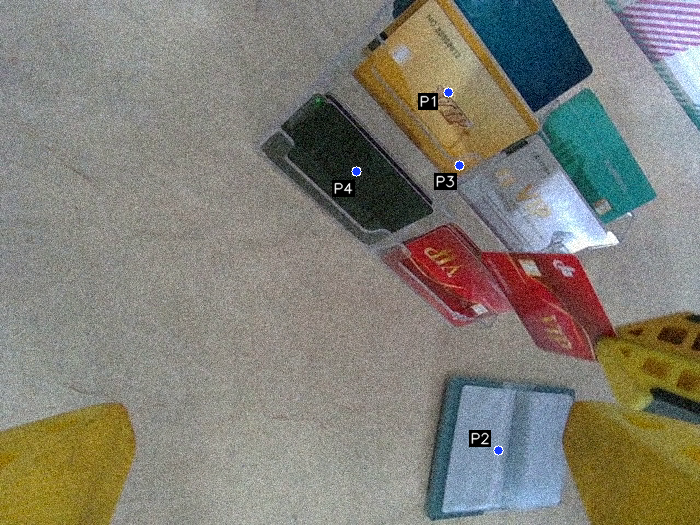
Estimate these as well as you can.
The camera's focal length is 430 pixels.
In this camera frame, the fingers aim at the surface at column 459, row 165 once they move up.
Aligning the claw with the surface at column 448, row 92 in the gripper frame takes 5 cm right and 6 cm up.
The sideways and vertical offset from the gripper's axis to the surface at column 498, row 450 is 12 cm right and 21 cm down.
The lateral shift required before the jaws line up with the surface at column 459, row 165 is 7 cm right.
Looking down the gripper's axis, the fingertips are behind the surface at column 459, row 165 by 18 cm.
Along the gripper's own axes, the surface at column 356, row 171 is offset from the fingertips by 1 cm right, 1 cm up and 17 cm forward.
